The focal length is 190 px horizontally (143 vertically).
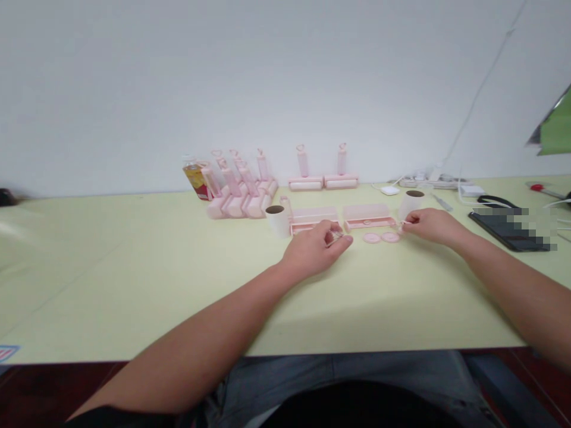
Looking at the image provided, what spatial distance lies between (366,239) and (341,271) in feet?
0.379

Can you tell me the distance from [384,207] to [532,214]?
0.391 metres

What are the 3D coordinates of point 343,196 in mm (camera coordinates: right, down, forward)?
(184, -74, 594)

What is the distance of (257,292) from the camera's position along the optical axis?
262mm

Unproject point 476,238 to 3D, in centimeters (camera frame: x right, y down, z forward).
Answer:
(30.2, 5.1, 26.0)

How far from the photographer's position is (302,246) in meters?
0.283

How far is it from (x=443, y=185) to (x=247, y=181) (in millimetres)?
622

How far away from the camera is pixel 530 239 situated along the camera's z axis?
1.058 feet

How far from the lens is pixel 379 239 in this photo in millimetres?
404

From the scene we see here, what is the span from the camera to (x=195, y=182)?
65.4 cm

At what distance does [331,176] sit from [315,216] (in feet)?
0.807

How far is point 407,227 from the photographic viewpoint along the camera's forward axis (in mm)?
354

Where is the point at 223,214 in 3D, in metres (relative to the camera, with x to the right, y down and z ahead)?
(-0.164, 0.001, 0.565)

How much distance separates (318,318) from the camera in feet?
0.933

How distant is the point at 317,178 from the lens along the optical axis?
64.6cm

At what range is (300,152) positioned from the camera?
592 mm
